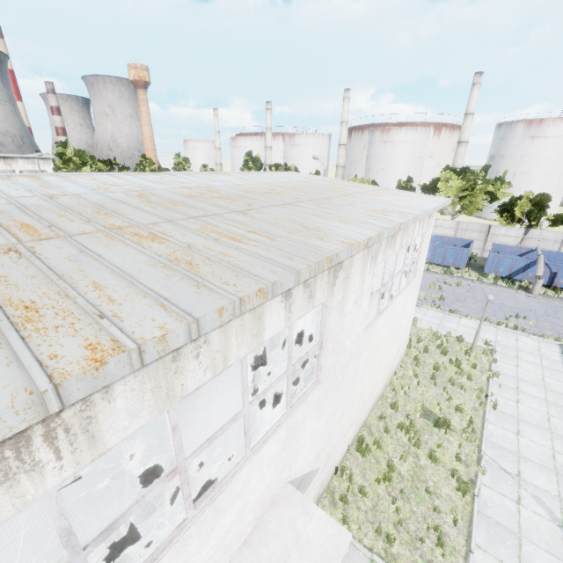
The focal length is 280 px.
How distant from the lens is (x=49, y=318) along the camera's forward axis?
2184 millimetres

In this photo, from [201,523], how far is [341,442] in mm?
6142

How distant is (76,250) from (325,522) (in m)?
6.29

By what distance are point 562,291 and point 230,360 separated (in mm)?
31272

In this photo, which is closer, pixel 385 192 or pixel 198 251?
pixel 198 251

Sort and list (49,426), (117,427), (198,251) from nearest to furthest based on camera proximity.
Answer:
(49,426), (117,427), (198,251)

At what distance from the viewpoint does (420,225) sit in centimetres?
1034

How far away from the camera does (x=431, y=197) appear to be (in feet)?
38.7

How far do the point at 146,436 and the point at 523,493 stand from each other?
41.3 ft

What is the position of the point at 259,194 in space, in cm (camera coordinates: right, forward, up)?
(-65, 817, 252)

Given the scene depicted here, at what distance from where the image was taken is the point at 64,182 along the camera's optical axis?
696 centimetres

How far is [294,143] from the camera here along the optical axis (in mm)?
75062

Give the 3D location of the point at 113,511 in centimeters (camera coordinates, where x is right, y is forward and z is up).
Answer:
(-480, 805, -658)

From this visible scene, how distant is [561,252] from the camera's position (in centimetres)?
2600

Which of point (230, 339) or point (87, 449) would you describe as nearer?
point (87, 449)

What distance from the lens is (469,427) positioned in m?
10.4

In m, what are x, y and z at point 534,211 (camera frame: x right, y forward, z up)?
(26.12, 29.08, 7.22)

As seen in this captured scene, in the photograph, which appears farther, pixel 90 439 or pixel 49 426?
pixel 90 439

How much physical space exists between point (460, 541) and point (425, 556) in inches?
45.6

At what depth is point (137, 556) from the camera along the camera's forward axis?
714 cm

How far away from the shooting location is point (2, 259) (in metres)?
3.00

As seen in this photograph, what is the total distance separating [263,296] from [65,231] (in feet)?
10.0

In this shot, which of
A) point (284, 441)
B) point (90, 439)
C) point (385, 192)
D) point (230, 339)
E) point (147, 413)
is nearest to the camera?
point (90, 439)
